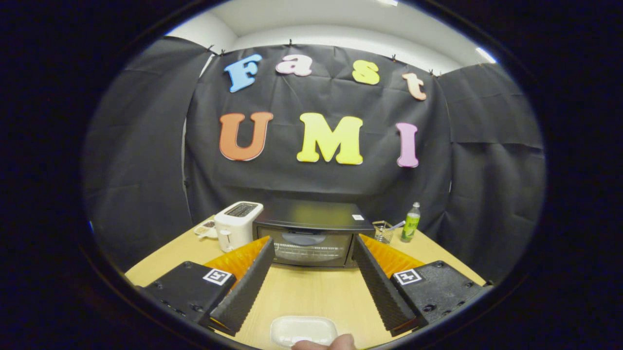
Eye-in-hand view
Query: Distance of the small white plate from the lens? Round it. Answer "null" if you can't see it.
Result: 0.52m
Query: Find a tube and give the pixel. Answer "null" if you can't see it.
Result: null
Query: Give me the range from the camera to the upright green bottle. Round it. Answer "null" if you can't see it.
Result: 0.55m
